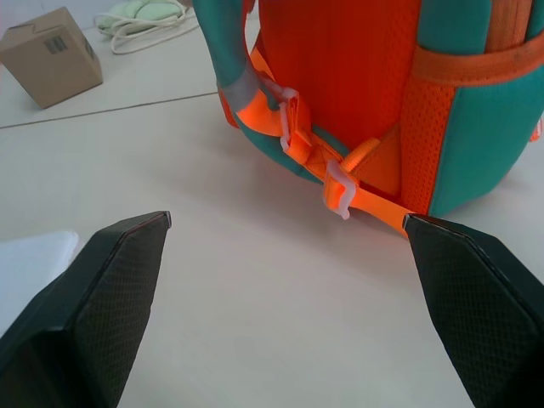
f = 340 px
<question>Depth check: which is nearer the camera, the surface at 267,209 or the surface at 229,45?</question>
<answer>the surface at 229,45</answer>
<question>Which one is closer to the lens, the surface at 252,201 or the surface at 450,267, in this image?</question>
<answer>the surface at 450,267</answer>
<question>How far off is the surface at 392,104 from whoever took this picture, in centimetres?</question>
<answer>approx. 15.8 cm</answer>
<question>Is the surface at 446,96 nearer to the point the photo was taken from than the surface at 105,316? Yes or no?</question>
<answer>no</answer>
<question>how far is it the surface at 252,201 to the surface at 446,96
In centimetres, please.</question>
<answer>approx. 14.3 cm</answer>
